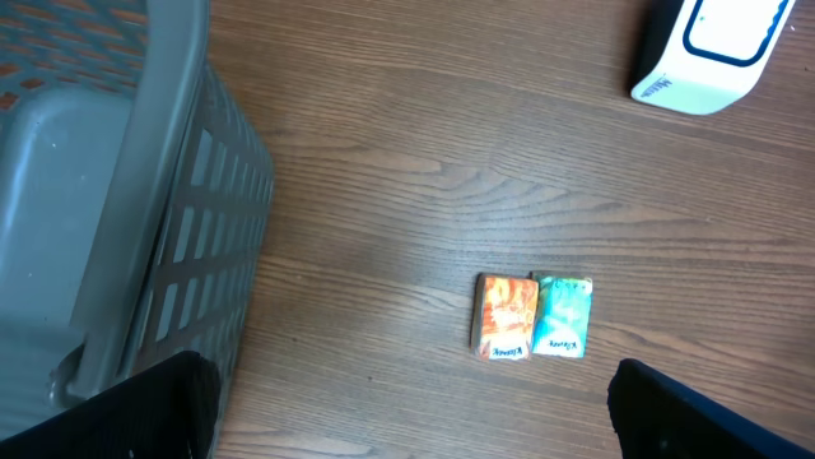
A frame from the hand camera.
Prompt: will need to grip the teal packet at [564, 300], how wide is it
Response: Around 4.8 cm

Prompt: The teal packet at [564, 300] length?
Response: Around 7.1 cm

Prompt: How far is the teal packet at [564, 300] to the grey plastic basket at [136, 161]?
Response: Around 35.0 cm

Prompt: Where along the depth axis is the grey plastic basket at [136, 161], counting from the camera?
Response: Around 11.5 cm

